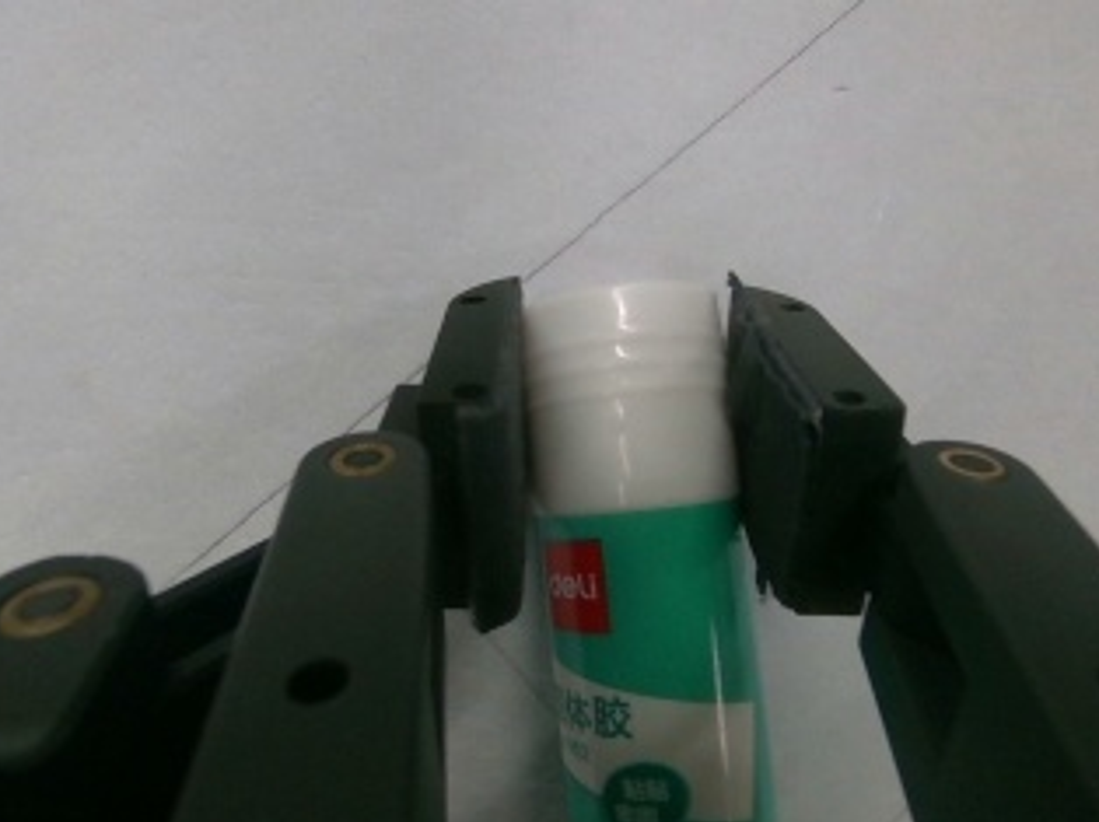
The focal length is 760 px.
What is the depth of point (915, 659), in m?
0.072
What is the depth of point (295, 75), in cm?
11.0
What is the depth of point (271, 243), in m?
0.108
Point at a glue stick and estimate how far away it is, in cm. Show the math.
Location: (631, 445)
Opposite edges: (545, 577), (740, 555)
Apparent span = √((740 - 545)² + (577 - 555)²) = 196 px
Actual span ≈ 2.3 cm
Distance = focal length × actual span / apparent span = 760 × 2.3 / 196 = 8.9 cm
